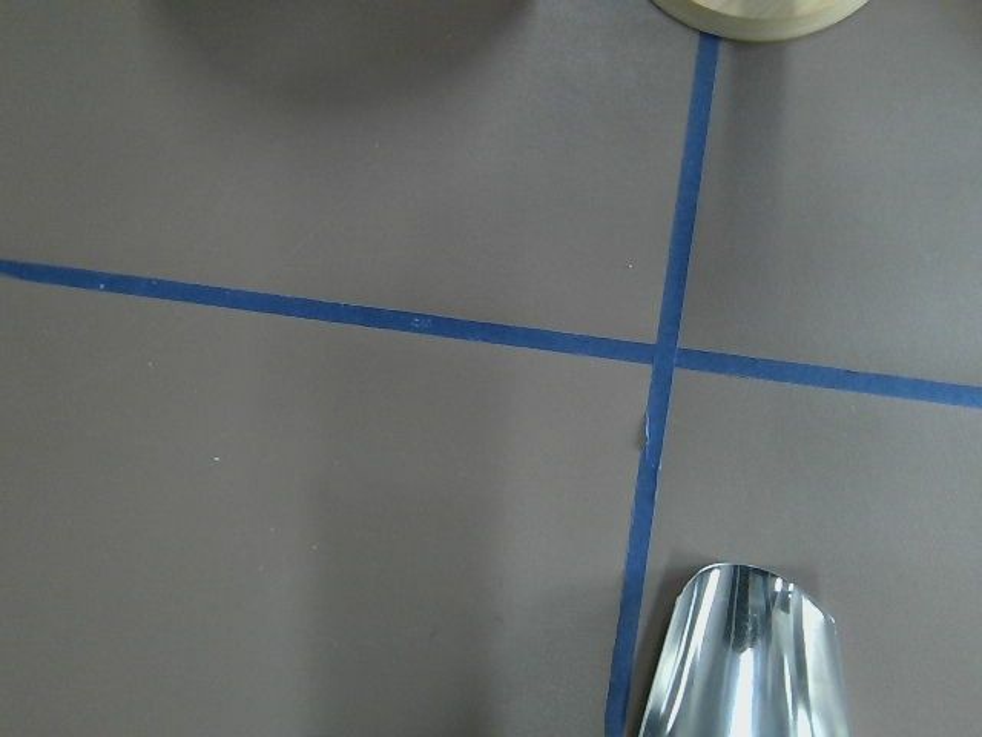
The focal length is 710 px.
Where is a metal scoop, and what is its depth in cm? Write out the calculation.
Position in the image: (744, 653)
Edges: (660, 650), (838, 650)
Span in pixels = 838 - 660 = 178 px
Physical span ≈ 8.2 cm
Depth = focal length × physical span / span in pixels = 710 × 8.2 / 178 = 32.7 cm
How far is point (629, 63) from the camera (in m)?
0.348
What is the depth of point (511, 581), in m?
0.347
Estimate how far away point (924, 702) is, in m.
0.333
